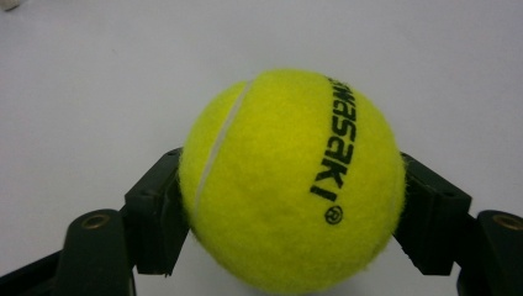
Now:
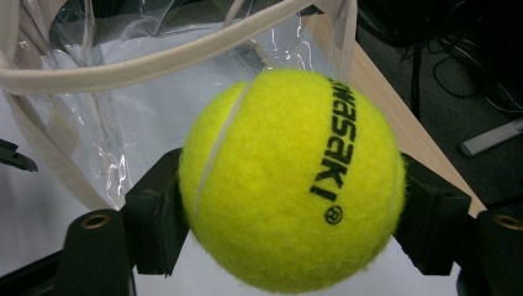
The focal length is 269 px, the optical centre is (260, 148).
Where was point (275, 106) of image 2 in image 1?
moved
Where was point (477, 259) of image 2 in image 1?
on the gripper
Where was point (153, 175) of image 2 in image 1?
on the gripper
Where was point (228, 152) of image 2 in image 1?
moved
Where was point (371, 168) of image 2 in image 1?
moved
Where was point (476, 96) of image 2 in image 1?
out of view
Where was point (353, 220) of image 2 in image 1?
moved
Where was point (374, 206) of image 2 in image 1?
moved
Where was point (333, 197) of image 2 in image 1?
moved
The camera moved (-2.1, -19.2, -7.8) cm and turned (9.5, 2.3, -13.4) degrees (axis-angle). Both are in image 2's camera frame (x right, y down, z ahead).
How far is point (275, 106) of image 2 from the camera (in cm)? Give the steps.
Match in image 1: it moved, so can't triangulate
Estimated depth: about 6.5 cm
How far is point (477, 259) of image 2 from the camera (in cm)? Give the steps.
Match in image 1: it moves with the camera, so can't triangulate
Estimated depth: about 6.3 cm
